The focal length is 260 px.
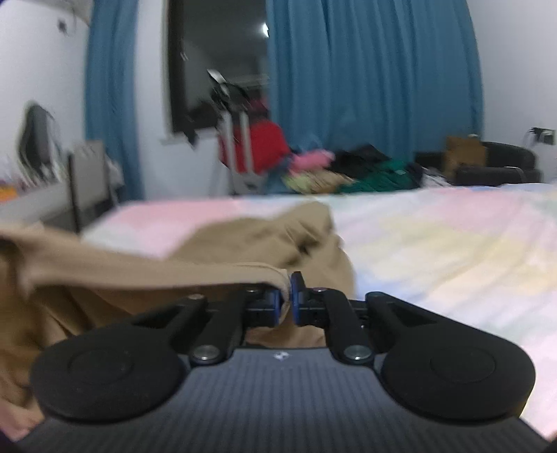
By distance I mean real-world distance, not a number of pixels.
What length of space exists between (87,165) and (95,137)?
0.68m

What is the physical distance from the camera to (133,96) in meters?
1.55

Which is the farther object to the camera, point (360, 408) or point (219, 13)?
point (219, 13)

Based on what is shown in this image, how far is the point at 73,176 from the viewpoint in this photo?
98.8cm

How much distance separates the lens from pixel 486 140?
1468 millimetres

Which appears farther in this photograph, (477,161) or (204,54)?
(204,54)

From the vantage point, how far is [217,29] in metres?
1.53

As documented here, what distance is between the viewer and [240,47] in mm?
1588

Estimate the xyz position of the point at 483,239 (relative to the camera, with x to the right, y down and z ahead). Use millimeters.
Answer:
(388, 45, 386)

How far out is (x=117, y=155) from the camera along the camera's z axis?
1.61 metres

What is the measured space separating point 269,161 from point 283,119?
351 millimetres

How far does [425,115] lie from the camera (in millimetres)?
1496

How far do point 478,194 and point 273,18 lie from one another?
1545 mm

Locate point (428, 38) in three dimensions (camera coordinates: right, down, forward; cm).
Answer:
(102.9, -125.6, 128.4)

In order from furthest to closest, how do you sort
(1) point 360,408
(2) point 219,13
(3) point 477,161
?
1. (2) point 219,13
2. (3) point 477,161
3. (1) point 360,408

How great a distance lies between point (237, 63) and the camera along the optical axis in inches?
64.10

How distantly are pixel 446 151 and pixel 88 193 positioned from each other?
223.2cm

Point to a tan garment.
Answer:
(243, 240)

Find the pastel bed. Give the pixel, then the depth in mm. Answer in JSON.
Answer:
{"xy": [434, 244], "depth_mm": 401}
